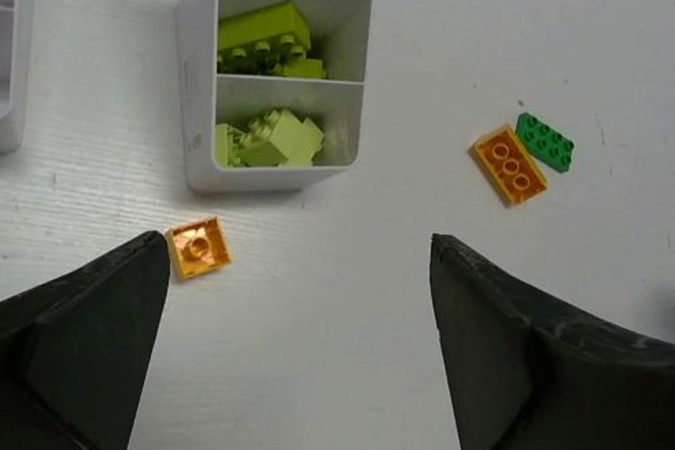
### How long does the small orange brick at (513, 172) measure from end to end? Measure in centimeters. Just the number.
6.4

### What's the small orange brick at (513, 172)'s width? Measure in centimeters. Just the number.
3.6

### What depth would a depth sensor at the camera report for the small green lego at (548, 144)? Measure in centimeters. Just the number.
49.8

